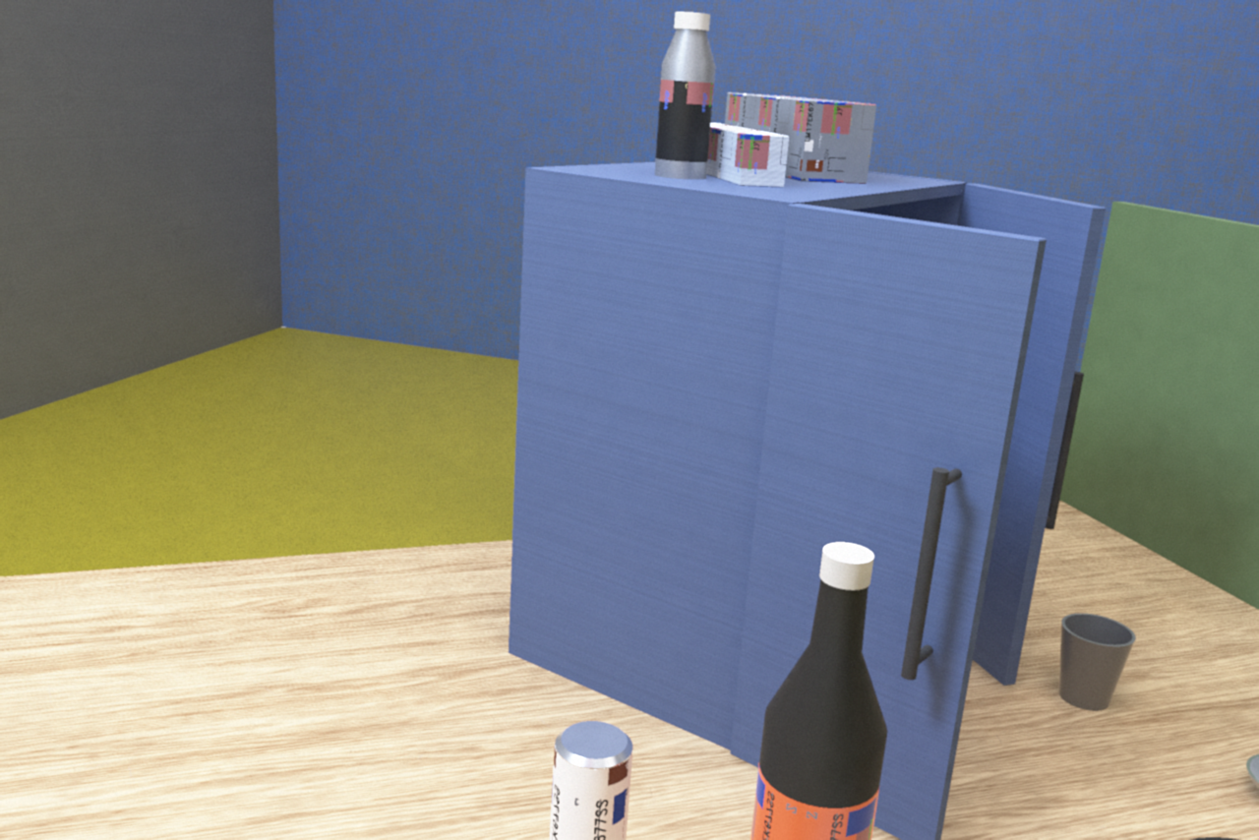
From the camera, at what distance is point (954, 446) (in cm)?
78.4

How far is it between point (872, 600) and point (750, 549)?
117 mm

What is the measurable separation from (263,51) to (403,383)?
1522 millimetres

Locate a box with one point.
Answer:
(812, 134)

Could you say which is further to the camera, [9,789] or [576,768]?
[9,789]

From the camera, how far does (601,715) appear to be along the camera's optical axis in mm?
1022

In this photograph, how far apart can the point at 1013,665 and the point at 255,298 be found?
414.7 centimetres

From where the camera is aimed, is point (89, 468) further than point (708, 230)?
Yes

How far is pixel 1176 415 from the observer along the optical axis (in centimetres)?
144.0

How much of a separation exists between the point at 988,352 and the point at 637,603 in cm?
40.6

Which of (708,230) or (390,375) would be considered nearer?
(708,230)

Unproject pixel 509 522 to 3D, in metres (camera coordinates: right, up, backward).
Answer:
(-0.322, -0.275, -2.974)

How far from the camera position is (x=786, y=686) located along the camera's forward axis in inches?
27.03

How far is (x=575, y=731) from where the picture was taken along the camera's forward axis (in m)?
0.76

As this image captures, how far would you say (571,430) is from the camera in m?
1.01

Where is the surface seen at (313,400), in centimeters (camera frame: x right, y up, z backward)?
(-111.0, 6.7, -390.0)

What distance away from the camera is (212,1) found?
4.16 meters

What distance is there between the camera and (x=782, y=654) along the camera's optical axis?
0.92 meters
